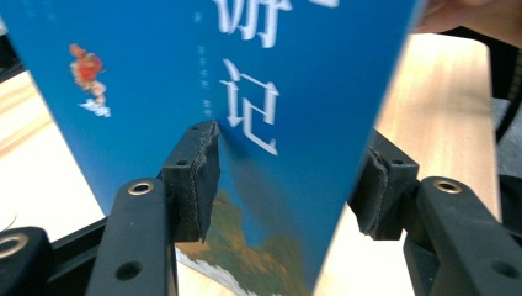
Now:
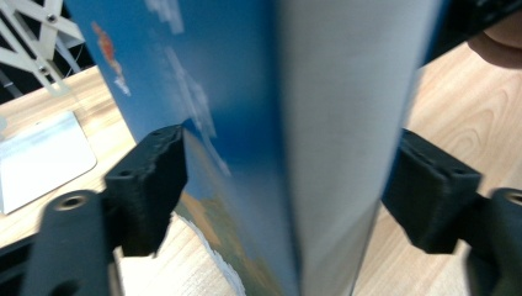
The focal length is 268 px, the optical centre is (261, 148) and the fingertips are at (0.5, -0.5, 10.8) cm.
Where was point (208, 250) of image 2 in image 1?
[187, 264]
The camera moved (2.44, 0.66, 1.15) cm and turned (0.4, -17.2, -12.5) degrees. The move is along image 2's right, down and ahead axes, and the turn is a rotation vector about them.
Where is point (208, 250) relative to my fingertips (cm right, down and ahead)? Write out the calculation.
Match in image 1: (187, 264)
Lens distortion: small
Without the rotation = (187, 264) rotated by (-0.4, 17.2, 12.5) degrees = (246, 251)
Disparity in x = 246 - 208 = 38 px
Pixels from centre = 246 - 261 = -15 px
Depth = (focal length · move right - pixels from centre · move ahead) / disparity = (268 · 2.44 - (-15) · 1.15) / 38 = (653.92 - (-17.25)) / 38 = 671.17 / 38 = 17.7 cm
Right of the camera = (x - centre x) · depth / focal length = (208 - 261) · 17.7 / 268 = -3.5 cm
Down from the camera = (y - centre y) · depth / focal length = (250 - 148) · 17.7 / 268 = 6.7 cm
Offset = (right, down, depth) - fingertips = (-3.5, 6.7, 17.7) - (0.5, -0.5, 10.8) = (-4.0, 7.2, 6.9) cm
Between the fingers? no
